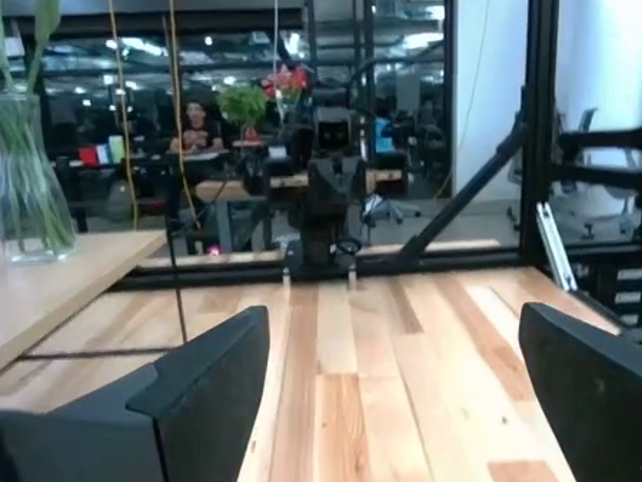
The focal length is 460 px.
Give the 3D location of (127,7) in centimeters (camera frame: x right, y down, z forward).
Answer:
(-177.6, -215.6, 441.3)

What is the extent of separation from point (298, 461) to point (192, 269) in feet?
1.694

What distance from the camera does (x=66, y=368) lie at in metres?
0.545

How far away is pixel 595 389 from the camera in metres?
0.075

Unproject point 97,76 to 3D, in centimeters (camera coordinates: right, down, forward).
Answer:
(-207.3, -153.5, 447.7)

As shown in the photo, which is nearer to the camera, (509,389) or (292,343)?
(509,389)

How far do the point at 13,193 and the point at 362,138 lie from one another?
1.296ft

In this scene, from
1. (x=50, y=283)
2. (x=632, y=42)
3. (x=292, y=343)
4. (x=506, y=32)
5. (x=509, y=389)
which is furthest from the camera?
(x=506, y=32)

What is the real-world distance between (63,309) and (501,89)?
15.413ft

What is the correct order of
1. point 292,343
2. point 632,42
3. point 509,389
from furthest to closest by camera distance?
point 632,42 > point 292,343 > point 509,389

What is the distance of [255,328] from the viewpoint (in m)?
0.095

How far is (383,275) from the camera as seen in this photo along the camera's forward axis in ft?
2.568

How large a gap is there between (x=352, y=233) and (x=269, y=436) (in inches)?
17.09

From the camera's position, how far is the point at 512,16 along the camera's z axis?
13.898 feet

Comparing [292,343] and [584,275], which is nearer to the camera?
[292,343]

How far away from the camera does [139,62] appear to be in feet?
14.704

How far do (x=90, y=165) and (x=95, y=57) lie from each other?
1.075 metres

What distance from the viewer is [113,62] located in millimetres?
4476

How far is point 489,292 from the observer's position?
2.231ft

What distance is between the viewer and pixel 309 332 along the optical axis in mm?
594

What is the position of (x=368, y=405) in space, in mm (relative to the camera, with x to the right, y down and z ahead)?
(45, 155, 433)

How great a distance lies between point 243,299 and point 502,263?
17.28 inches

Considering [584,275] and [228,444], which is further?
[584,275]
